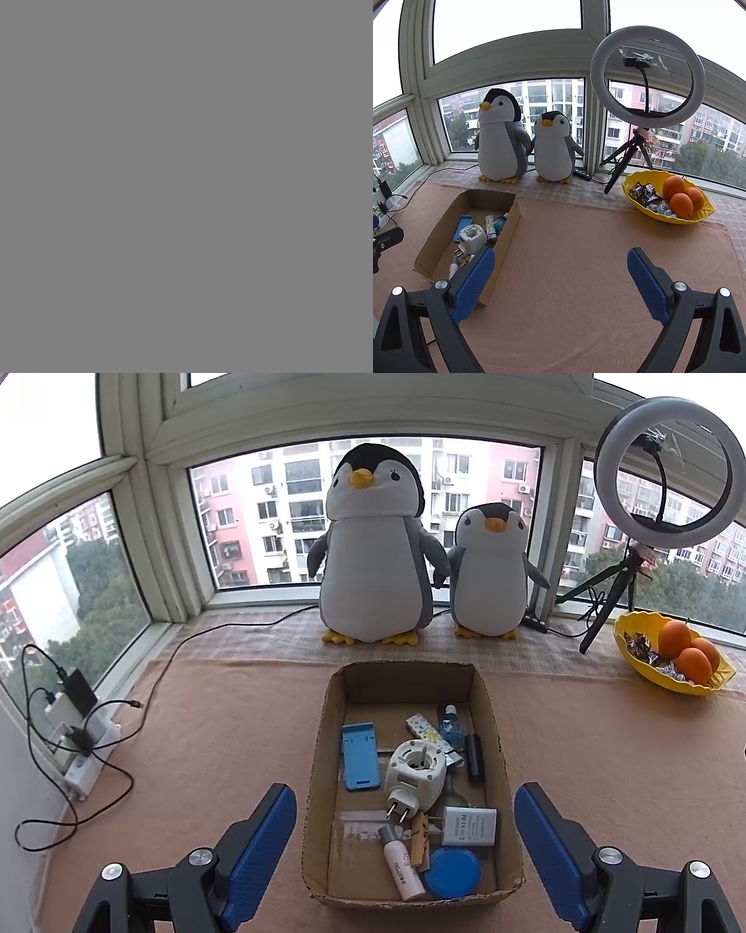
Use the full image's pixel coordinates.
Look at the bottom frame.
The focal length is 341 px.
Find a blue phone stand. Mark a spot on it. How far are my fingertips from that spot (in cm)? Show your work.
Where the fingertips would meet: pixel (404, 785), depth ~ 13.1 cm
Blue phone stand: pixel (359, 755), depth ~ 36.6 cm
Ahead = object depth - fingertip depth = 36.6 - 13.1 = 23.5 cm
Right of the fingertips ~ -4.9 cm
Down from the fingertips ~ 3.0 cm
Straight-line distance = sqrt(ahead**2 + right**2 + down**2) = sqrt(23.5**2 + (-4.9)**2 + 3.0**2) = 24.2 cm
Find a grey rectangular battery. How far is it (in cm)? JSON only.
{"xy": [470, 827], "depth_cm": 28.1}
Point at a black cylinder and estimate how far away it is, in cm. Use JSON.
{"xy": [474, 757], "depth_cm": 35.3}
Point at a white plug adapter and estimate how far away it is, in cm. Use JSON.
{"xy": [415, 774], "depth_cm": 29.8}
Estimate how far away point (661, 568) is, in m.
0.538
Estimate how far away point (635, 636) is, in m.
0.529
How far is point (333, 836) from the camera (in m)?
0.304
